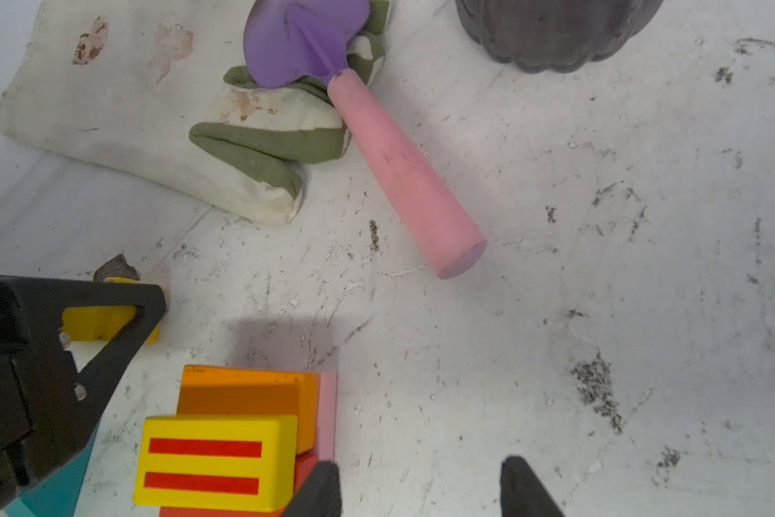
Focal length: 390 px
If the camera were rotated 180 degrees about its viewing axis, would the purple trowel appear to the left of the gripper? no
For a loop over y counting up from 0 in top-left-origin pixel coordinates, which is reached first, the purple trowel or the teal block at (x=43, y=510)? the purple trowel
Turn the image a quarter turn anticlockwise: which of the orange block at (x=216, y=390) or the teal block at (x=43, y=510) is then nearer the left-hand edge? the orange block
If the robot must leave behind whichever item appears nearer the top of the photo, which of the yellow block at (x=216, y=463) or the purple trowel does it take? the yellow block
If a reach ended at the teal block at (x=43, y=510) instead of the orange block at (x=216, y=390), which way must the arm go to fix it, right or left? right
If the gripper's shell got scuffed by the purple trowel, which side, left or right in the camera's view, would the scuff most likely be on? left
